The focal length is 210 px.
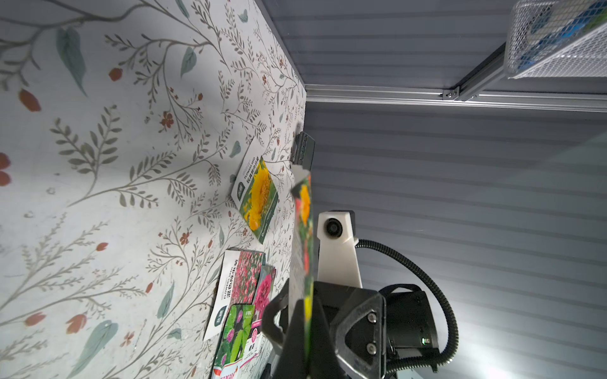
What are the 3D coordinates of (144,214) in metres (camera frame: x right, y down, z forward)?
(-0.134, 0.020, 0.178)

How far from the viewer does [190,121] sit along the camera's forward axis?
0.217 m

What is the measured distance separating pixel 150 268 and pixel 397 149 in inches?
26.74

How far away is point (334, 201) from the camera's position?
0.731 metres

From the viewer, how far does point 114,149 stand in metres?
0.151

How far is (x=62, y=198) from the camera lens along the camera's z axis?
0.127m

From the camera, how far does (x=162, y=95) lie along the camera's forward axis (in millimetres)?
182

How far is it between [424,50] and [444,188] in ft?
1.257

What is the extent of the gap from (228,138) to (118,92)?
139 mm

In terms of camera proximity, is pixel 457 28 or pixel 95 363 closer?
pixel 95 363

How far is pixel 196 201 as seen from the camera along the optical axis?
0.781 feet

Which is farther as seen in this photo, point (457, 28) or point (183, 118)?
point (457, 28)

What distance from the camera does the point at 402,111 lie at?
0.670m

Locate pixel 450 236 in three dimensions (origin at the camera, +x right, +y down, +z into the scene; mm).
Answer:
(452, 134, 652)

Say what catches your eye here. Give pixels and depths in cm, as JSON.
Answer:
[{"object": "sunflower packet", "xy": [258, 197], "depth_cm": 39.2}]

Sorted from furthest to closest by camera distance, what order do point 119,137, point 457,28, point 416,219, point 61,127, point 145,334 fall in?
point 416,219, point 457,28, point 145,334, point 119,137, point 61,127

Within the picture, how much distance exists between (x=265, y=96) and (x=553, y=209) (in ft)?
2.691

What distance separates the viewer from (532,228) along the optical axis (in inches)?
23.77
